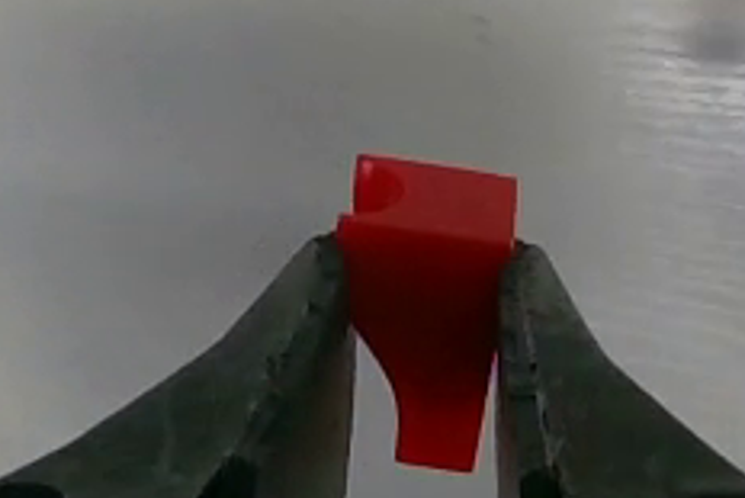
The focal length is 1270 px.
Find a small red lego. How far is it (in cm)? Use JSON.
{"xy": [438, 290], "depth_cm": 14.4}
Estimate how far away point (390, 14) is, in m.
0.219
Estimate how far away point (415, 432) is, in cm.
15.6
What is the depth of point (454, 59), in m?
0.217
